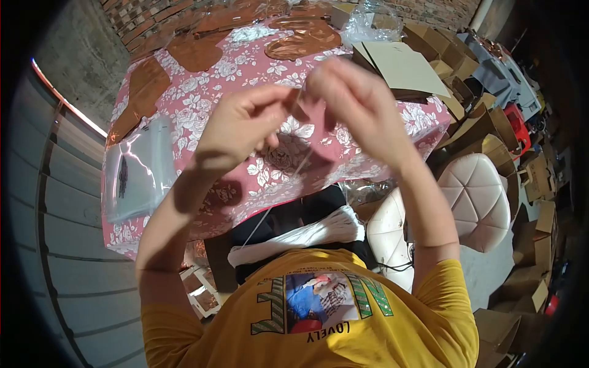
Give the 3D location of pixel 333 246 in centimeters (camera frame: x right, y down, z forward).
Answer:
(9.6, 18.5, 48.1)

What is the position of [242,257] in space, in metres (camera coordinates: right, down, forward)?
(-0.155, 0.226, 0.487)

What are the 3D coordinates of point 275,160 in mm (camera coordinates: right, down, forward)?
(-38, -31, 333)

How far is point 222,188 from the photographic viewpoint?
315 mm

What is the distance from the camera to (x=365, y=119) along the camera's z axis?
0.130 metres

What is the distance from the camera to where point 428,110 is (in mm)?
375

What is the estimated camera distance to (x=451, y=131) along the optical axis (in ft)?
2.792

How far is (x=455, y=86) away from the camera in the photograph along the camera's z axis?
113.7 centimetres

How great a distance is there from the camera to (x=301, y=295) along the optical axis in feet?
0.703

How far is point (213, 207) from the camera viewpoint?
12.29 inches

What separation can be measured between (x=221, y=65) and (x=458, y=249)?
0.654m

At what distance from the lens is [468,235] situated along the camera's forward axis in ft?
1.686

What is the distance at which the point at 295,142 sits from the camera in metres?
0.343

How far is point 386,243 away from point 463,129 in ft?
3.055

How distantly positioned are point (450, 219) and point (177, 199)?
14.16 inches
